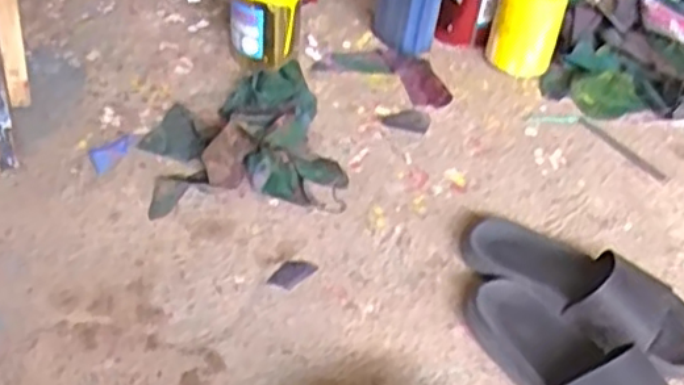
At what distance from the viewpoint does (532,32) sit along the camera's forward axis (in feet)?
3.896

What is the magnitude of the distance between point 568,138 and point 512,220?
19.8cm

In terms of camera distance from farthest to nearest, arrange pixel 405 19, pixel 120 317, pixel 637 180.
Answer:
pixel 405 19 → pixel 637 180 → pixel 120 317

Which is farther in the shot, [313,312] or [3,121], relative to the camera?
[3,121]

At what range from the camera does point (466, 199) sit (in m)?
1.027

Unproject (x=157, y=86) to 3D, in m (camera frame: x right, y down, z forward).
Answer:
(-0.272, -0.157, 1.157)

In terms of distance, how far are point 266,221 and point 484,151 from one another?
326 millimetres

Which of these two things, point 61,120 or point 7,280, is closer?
point 7,280

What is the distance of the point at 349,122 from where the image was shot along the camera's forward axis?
1.119 meters

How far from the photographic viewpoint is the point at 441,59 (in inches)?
48.83

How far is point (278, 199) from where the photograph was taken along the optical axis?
99.9 cm

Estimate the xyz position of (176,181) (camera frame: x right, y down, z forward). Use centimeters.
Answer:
(-20.9, -1.3, 99.7)

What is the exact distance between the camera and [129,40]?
47.90 inches

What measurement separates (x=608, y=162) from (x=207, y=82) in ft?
1.880

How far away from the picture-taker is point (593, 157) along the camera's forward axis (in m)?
1.110

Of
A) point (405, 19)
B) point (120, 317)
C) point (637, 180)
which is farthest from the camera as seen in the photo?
point (405, 19)

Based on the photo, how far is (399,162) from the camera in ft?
3.511

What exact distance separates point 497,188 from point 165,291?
446 millimetres

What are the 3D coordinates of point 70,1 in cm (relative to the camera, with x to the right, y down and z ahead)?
(-45.6, -32.1, 130.9)

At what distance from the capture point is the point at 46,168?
3.286ft

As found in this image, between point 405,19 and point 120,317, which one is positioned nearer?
point 120,317

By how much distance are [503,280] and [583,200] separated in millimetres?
209

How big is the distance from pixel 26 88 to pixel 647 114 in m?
0.876
